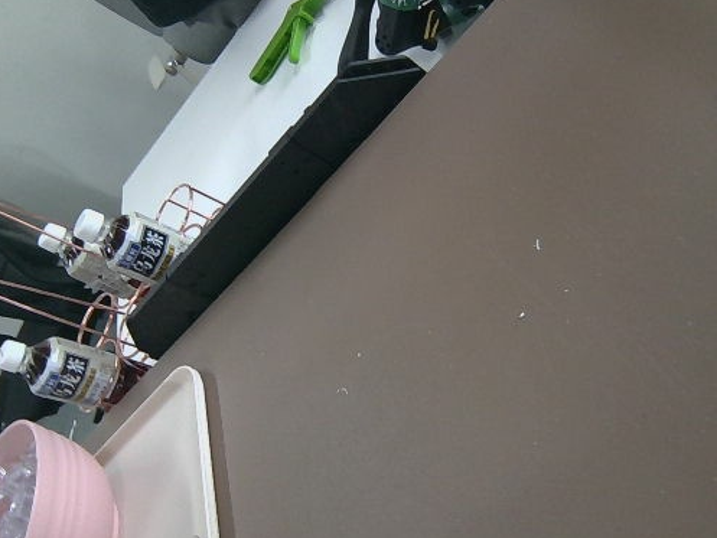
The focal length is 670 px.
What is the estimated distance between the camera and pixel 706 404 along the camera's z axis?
0.274 meters

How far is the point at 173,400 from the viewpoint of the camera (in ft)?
2.014

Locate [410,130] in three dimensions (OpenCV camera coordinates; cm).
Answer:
(3.9, -10.3, 50.4)

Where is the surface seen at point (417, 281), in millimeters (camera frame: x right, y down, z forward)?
(39, 9, 437)

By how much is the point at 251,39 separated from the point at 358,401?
2.711 feet

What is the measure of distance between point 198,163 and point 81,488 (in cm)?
62.0

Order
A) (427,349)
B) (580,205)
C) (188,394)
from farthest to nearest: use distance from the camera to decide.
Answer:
(188,394) → (427,349) → (580,205)

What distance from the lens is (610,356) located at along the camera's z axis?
0.315 meters

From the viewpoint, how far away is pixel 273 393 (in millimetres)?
511

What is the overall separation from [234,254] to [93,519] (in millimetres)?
253

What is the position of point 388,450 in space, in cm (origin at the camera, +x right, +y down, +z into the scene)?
(1.8, 11.0, 40.0)

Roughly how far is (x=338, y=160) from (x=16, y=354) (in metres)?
0.399

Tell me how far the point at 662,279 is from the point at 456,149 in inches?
7.31

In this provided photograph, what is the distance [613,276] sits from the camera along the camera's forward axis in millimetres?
330

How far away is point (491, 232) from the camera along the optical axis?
40.3 cm

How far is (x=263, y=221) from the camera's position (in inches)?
23.16

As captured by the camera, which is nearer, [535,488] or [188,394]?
[535,488]

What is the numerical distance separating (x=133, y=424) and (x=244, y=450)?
0.185 metres

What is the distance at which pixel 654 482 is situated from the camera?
278mm

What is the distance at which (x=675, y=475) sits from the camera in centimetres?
27.3

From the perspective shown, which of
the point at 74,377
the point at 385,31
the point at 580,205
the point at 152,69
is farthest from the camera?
the point at 152,69

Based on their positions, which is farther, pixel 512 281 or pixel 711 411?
pixel 512 281

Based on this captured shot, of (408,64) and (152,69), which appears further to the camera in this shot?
(152,69)
